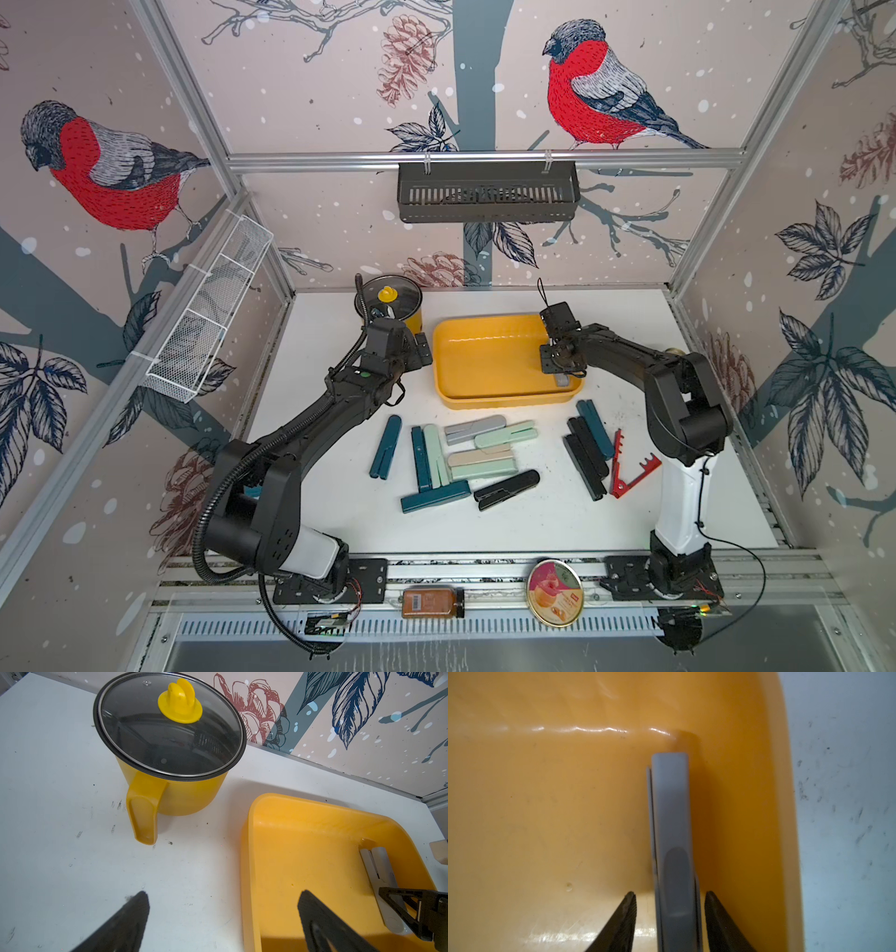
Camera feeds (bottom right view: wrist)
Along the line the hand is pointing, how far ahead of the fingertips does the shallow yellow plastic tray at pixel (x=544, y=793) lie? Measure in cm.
Approximately 3.9 centimetres.
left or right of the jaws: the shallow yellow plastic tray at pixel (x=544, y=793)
left
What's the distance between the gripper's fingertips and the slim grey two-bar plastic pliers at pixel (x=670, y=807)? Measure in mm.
That's about 53 millimetres.
